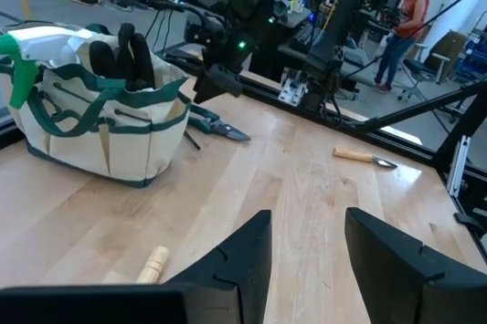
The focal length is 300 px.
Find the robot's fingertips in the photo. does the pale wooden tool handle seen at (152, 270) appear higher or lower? lower
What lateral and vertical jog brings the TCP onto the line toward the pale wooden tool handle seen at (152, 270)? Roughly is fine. left by 13 cm, down by 14 cm
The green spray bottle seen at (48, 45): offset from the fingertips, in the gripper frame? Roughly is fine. left by 23 cm, up by 7 cm, forward by 20 cm
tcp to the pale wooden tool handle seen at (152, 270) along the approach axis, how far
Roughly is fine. 14 cm
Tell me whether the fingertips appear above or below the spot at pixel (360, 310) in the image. above
